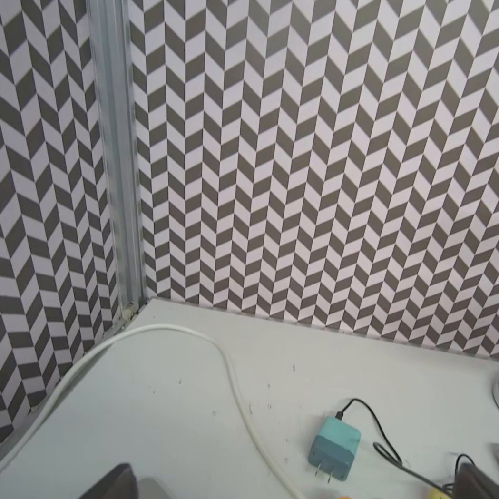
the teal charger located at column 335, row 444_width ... 39 mm
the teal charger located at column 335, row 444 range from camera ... 309 mm
